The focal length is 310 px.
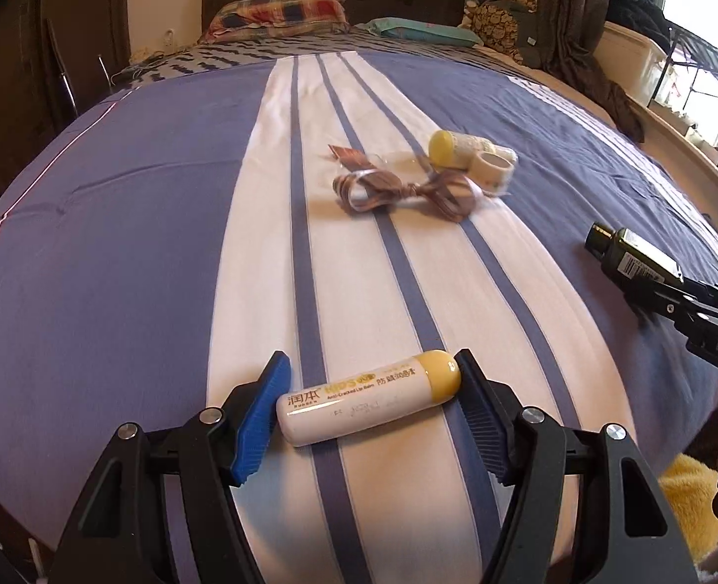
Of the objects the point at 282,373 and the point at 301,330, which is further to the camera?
the point at 301,330

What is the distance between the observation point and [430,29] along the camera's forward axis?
1014mm

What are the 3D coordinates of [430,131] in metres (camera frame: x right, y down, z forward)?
(0.074, -0.167, 0.282)

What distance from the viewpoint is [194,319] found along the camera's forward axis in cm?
13.8

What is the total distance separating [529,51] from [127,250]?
1718 mm

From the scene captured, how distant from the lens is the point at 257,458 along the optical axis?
7.5 centimetres

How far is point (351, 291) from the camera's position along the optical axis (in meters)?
0.154

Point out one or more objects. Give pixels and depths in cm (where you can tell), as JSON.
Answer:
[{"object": "yellow-capped tube", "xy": [459, 147], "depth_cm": 21.6}, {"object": "brown ribbon bow", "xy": [404, 194], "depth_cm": 19.3}, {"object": "tape roll", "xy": [494, 164], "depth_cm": 21.4}, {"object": "rack", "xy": [709, 88]}, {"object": "yellow towel", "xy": [690, 499]}, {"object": "yellow cap", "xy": [443, 375], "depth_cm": 10.1}]

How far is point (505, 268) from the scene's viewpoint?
16.5 cm

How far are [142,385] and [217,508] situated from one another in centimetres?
10.4

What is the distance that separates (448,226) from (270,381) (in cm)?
14.7

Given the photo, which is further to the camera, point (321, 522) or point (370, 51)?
point (370, 51)

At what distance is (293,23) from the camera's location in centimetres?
92.4

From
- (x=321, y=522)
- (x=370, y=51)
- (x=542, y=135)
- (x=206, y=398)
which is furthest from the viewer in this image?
(x=370, y=51)

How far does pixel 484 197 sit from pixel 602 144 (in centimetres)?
49.8

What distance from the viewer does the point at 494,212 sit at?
201mm

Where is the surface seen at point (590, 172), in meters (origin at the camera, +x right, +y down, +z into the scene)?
(0.284, -0.144, 0.275)

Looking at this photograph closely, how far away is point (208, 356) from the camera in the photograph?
4.99 inches
